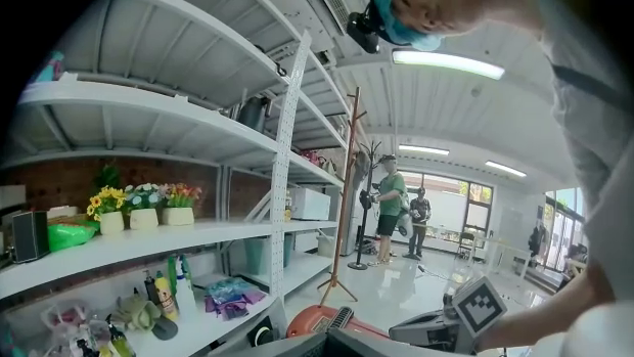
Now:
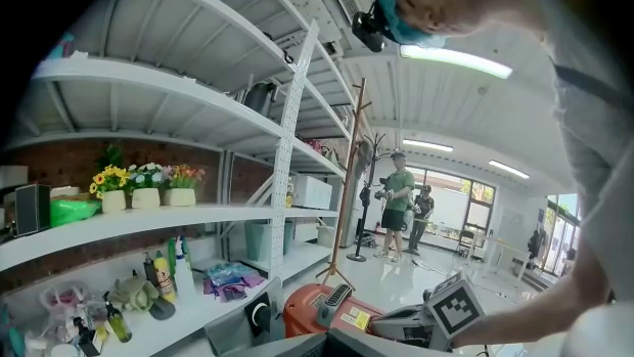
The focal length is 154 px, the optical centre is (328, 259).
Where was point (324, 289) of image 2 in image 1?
[326, 312]
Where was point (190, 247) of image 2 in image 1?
[190, 263]
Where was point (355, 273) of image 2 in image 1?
[356, 283]
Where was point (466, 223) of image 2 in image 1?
[466, 225]
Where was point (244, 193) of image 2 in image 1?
[243, 207]
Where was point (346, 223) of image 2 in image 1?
[345, 232]
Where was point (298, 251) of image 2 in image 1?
[298, 262]
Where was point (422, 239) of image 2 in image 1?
[423, 244]
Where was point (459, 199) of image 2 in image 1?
[457, 201]
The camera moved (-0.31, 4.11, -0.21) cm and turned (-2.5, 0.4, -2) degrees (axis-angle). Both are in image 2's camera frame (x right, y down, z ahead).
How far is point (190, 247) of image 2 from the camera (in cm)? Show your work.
Same point in image 1: (190, 263)
Lens distortion: too large to triangulate
Estimated depth ≈ 89.2 cm
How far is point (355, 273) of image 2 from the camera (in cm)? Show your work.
Same point in image 1: (356, 283)
Lens distortion: small
Corrected for the turn = (356, 283) rotated by (2.5, -0.4, 2) degrees = (354, 277)
Disparity in y = 277 - 273 = 4 px, too small to triangulate
Estimated depth ≈ 167.0 cm
